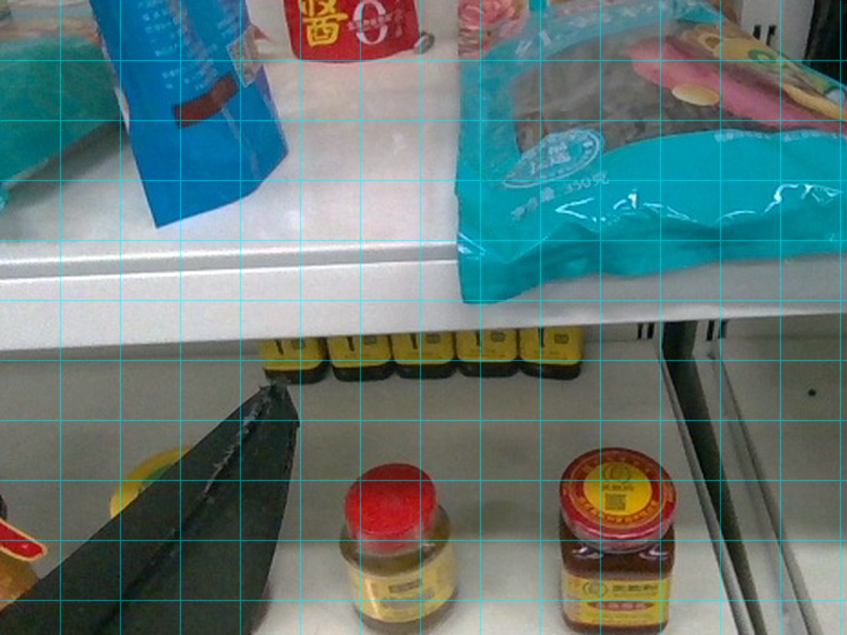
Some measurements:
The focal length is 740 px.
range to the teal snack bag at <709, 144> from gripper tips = 0.20 metres
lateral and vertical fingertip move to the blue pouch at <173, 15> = left by 0.14 metres, then up by 0.00 metres
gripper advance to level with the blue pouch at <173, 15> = 0.22 metres
